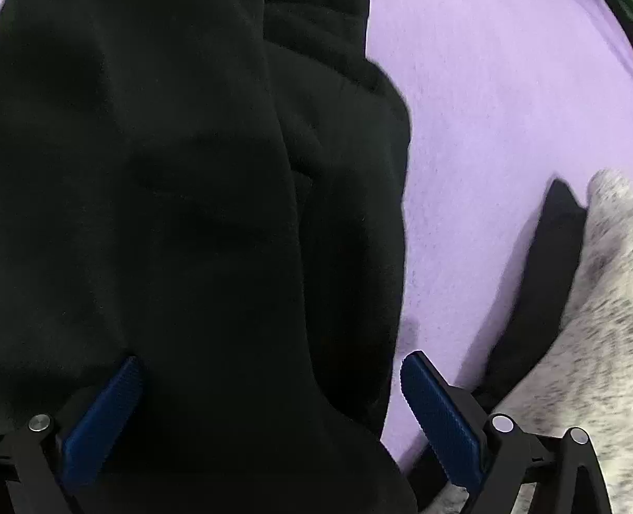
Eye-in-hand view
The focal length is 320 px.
### Report the depth value at the spot at (393, 425).
about 16.8 cm

### please estimate depth for the spot at (440, 111)
about 19.3 cm

### how far is the spot at (393, 425) from the spot at (426, 128) in real life
about 18.4 cm

### Report the depth value at the spot at (426, 128).
about 18.8 cm

### What's the as-the-crow-flies distance from the spot at (486, 81) to the spot at (501, 376)?
about 22.3 cm

### I'd like the distance from the camera to the spot at (372, 8).
about 19.3 cm

### What distance is there between the spot at (440, 111) and the spot at (372, 8)?
about 10.1 cm

### What's the camera's distance to the spot at (483, 350)?
about 18.3 cm

